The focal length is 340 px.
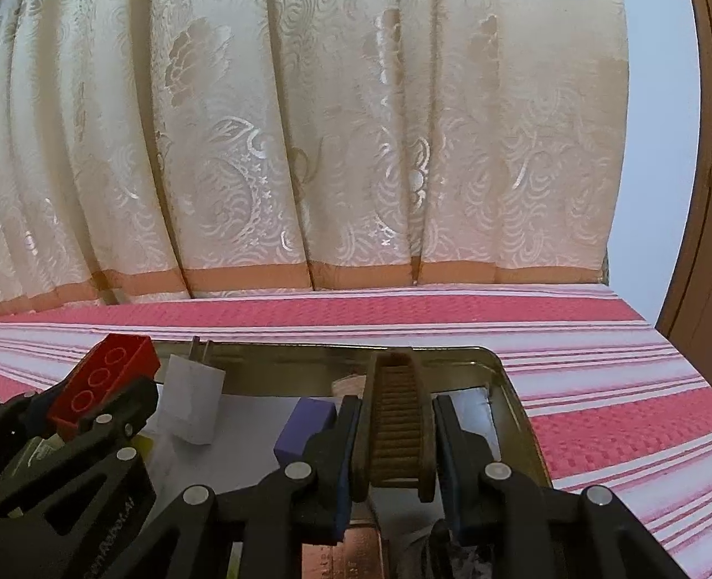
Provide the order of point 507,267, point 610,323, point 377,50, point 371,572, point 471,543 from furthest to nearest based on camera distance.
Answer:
point 507,267
point 610,323
point 377,50
point 371,572
point 471,543

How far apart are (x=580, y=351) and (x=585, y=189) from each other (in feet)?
0.614

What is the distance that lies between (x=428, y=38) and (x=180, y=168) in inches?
10.83

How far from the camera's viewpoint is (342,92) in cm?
27.9

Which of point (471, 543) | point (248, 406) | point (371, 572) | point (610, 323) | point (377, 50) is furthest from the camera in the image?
point (610, 323)

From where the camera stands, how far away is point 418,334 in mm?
295

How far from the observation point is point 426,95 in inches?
10.88

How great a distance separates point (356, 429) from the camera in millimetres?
100

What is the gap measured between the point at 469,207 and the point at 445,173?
0.153 feet

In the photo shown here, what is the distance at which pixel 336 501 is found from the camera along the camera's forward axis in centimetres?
6.9

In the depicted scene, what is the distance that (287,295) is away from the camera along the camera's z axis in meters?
0.368

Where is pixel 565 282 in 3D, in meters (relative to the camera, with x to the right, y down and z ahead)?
(0.266, -0.014, 0.376)

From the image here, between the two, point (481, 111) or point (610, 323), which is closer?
point (481, 111)

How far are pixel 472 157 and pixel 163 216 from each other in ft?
1.089

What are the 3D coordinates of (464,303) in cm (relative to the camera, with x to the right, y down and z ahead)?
(11.1, 1.4, 34.0)

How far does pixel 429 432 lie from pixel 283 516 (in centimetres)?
5.5

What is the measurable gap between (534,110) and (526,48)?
6.7cm

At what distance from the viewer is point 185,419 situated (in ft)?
0.570

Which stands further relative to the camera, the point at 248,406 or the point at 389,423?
the point at 248,406

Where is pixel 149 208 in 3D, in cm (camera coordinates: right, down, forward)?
(-23.4, -9.4, 32.7)

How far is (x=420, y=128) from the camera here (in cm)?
29.4

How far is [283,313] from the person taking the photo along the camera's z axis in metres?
0.338

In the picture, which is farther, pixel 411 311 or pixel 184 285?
pixel 184 285
